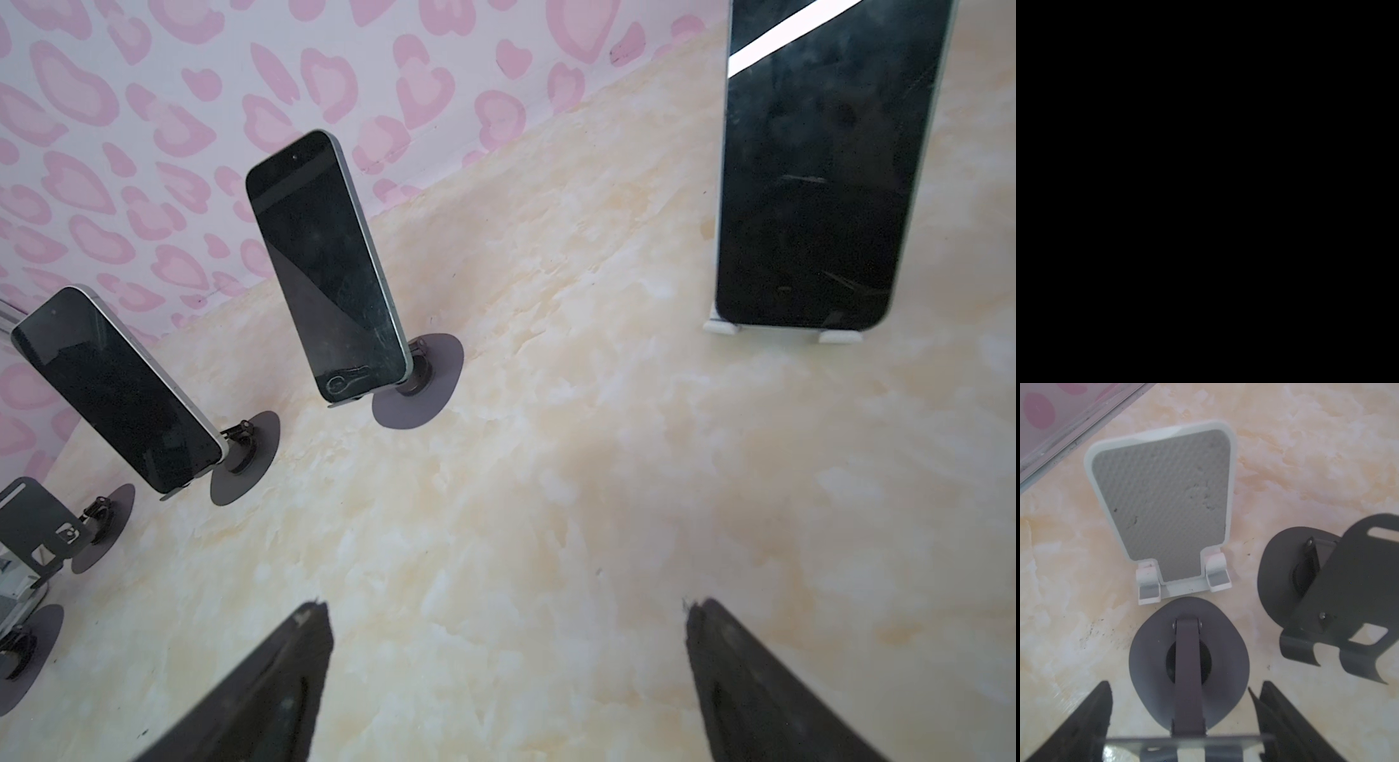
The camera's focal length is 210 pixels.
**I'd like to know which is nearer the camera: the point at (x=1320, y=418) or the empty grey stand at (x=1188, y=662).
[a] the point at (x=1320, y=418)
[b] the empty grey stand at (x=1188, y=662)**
b

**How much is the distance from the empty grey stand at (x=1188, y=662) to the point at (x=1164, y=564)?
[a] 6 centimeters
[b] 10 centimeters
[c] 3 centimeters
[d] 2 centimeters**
a

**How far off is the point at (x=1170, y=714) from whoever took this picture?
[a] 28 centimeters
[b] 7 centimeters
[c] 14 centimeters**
c

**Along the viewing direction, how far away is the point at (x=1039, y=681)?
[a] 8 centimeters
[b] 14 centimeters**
b

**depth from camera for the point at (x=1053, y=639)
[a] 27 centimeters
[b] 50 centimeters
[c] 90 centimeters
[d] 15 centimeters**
d

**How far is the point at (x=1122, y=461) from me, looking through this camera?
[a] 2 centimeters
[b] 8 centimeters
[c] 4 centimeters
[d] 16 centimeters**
b

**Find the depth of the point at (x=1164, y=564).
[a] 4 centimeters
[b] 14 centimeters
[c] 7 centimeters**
b

